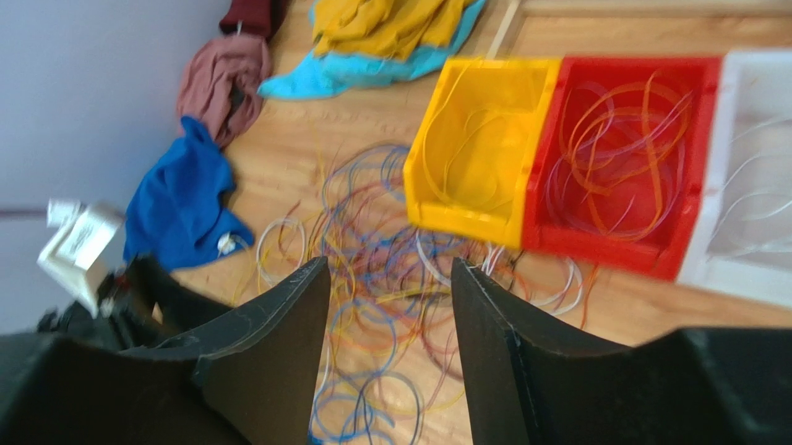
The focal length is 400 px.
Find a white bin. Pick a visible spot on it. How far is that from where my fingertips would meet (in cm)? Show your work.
Where the fingertips would meet: pixel (389, 267), depth ~ 14.9 cm
White bin: pixel (753, 213), depth ~ 32.8 cm
Forward = object depth - fingertip depth = 32.8 - 14.9 = 17.9 cm
Right of the fingertips ~ 30.3 cm
Down from the fingertips ~ -2.3 cm
Straight-line distance = sqrt(forward**2 + right**2 + down**2) = sqrt(17.9**2 + 30.3**2 + (-2.3)**2) = 35.3 cm
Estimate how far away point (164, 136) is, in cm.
74.0
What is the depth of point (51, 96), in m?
0.60
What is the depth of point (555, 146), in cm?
35.2
